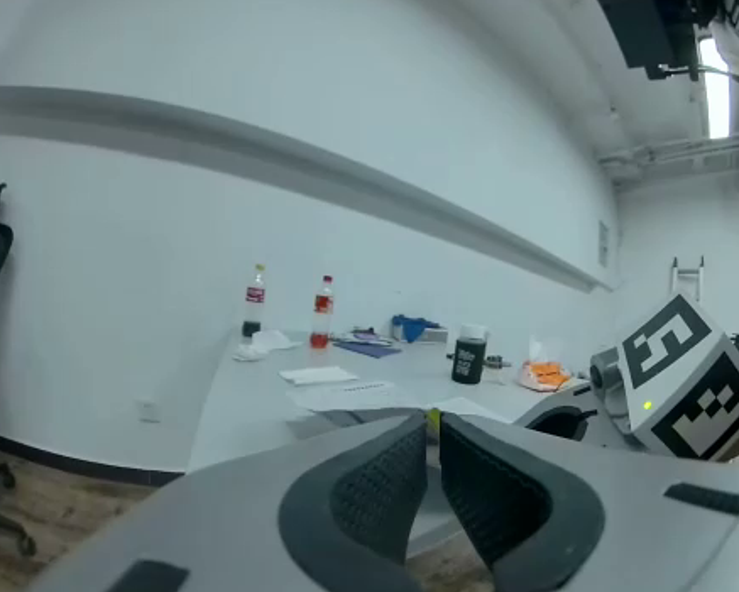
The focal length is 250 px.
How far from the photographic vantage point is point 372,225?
1233 mm

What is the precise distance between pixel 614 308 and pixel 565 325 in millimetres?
1343

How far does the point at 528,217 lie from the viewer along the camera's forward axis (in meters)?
1.51

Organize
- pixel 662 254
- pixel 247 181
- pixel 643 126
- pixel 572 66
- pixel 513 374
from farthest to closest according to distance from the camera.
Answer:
pixel 662 254 → pixel 643 126 → pixel 572 66 → pixel 247 181 → pixel 513 374

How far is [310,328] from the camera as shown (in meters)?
1.14

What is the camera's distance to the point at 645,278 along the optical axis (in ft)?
6.83

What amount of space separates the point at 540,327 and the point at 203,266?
231.9cm

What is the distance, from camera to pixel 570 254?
5.907 feet

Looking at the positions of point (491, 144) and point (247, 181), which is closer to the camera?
point (247, 181)

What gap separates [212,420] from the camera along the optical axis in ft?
1.06

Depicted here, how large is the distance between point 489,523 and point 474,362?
61.3 cm

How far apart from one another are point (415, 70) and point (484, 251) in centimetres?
117.0

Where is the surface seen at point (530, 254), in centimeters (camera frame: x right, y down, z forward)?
(126.8, -33.4, 176.2)

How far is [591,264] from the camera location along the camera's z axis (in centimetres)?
201.8

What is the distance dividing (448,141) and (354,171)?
57.0 cm

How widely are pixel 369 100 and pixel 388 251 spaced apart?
2.390ft

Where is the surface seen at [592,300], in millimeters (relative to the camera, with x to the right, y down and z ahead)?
(2607, 72, 2309)

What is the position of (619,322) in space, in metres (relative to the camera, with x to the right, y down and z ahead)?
(3.234, 0.388, 2.364)

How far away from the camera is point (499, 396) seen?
1.760 feet

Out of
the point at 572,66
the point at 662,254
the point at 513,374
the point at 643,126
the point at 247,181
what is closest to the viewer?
the point at 513,374

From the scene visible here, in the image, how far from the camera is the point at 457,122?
1.22m

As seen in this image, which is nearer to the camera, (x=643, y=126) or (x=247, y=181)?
(x=247, y=181)

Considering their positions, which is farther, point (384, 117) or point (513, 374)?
point (384, 117)
